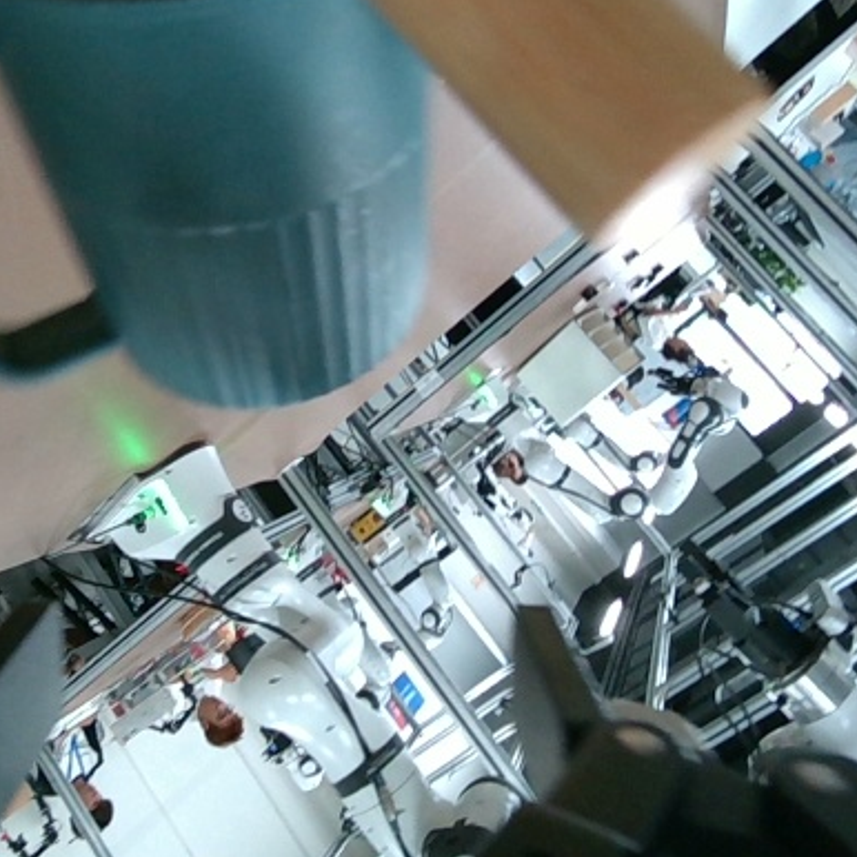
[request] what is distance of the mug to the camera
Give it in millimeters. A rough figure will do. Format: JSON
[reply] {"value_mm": 125}
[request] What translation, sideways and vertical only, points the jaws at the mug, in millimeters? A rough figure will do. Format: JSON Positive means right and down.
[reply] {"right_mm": -7, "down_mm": -99}
